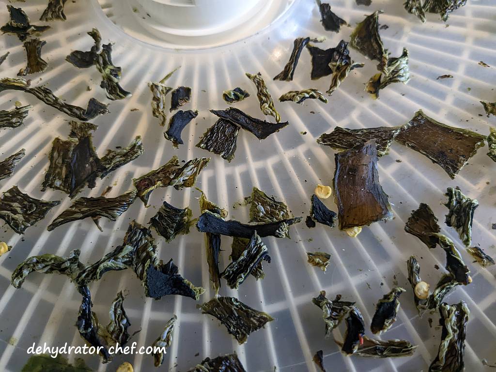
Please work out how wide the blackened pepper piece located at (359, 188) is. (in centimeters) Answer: About 1.2 cm across.
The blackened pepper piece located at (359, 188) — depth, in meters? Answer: The blackened pepper piece located at (359, 188) sits about 0.139 m away.
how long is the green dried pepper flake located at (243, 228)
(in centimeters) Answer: Around 2.7 cm, longest side.
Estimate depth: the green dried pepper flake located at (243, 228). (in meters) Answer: I'd say 0.139 m.
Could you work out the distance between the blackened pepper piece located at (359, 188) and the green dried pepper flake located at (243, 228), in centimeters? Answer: About 3.2 cm.
